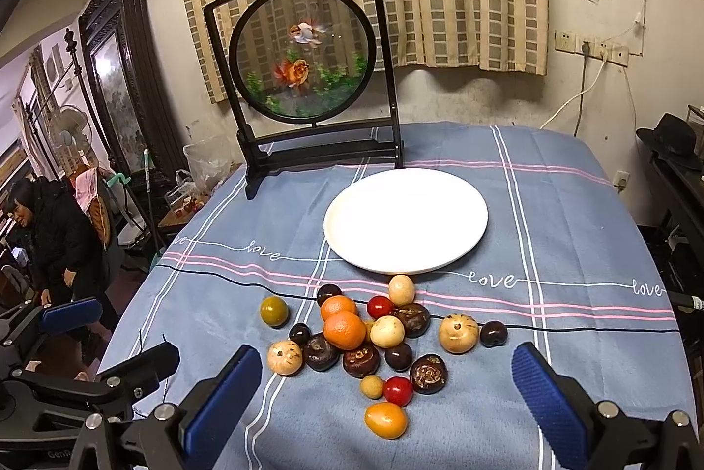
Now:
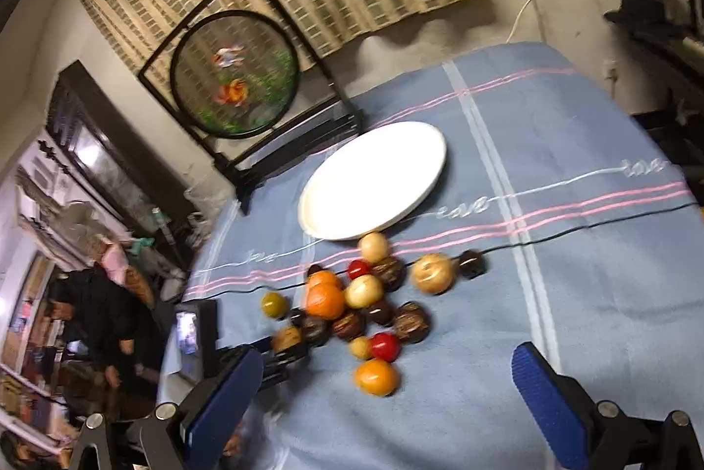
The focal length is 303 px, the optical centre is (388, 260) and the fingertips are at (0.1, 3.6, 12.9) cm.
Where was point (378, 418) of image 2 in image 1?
[381, 459]
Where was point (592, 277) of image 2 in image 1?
[590, 371]
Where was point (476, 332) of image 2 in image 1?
[487, 396]
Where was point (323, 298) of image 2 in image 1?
[347, 327]
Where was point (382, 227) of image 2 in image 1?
[414, 272]
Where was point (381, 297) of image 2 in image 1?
[402, 341]
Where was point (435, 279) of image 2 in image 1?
[463, 340]
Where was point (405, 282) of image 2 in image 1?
[427, 332]
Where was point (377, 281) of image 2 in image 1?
[402, 326]
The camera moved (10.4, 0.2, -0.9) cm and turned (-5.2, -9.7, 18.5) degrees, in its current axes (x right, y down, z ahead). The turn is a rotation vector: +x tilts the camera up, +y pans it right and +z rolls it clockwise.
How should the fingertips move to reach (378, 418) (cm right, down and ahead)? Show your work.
Match in image 1: (381, 459)
Lens distortion: too large to triangulate
Depth by eye ≈ 27.2 cm
Right of the camera ≈ -0.9 cm
Down from the camera ≈ 15.8 cm
From the fingertips = (right, down, depth) - fingertips = (-0.9, 15.8, 27.2) - (0.1, 3.6, 12.9) = (-1.0, 12.2, 14.3) cm
Between the fingers? no
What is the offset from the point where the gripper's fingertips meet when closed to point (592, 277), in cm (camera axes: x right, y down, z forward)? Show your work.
Match in image 1: (590, 371)
Lens distortion: too large to triangulate
Depth by eye ≈ 24.1 cm
Right of the camera ≈ 19.6 cm
Down from the camera ≈ 1.7 cm
From the fingertips = (right, down, depth) - fingertips = (19.6, 1.7, 24.1) - (0.1, 3.6, 12.9) = (19.5, -1.9, 11.2) cm
Between the fingers? no
